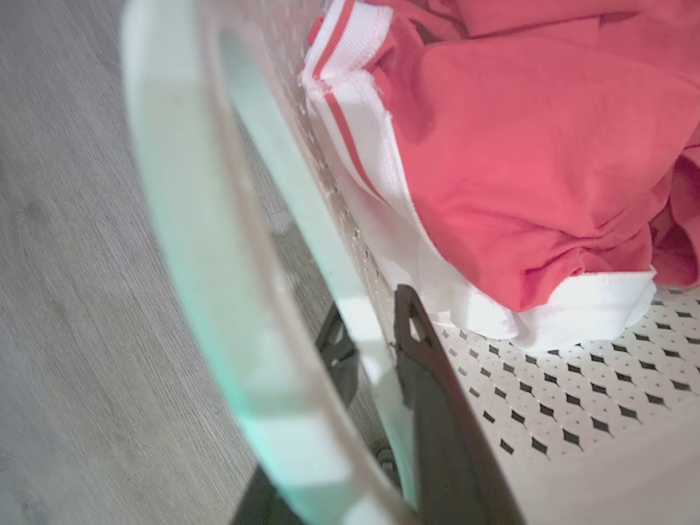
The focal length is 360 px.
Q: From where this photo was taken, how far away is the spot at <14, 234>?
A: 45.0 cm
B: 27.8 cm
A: A
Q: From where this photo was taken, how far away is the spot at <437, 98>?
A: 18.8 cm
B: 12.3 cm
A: B
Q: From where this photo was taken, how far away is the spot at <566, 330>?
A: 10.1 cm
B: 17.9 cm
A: B
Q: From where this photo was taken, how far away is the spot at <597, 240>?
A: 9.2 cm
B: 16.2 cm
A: B
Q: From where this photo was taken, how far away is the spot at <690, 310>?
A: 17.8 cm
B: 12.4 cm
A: A
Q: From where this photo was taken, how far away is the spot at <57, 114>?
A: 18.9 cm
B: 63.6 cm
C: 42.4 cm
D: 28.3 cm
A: C
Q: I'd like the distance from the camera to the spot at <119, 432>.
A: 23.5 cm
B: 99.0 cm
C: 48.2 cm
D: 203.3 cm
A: C
